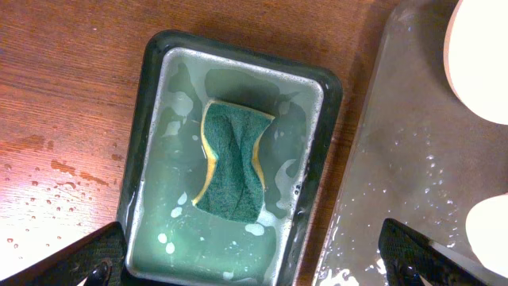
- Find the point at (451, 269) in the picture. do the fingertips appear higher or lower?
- higher
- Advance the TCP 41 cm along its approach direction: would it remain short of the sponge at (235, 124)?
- no
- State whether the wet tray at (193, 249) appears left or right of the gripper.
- left
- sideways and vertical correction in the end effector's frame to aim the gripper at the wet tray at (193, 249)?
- 7.1 cm to the left / 16.5 cm down
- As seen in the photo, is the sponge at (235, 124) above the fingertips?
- yes
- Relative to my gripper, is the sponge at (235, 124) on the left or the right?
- left
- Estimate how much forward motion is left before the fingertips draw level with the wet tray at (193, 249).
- 14.0 cm
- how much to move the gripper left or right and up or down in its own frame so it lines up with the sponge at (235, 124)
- 2.0 cm to the left / 2.3 cm down
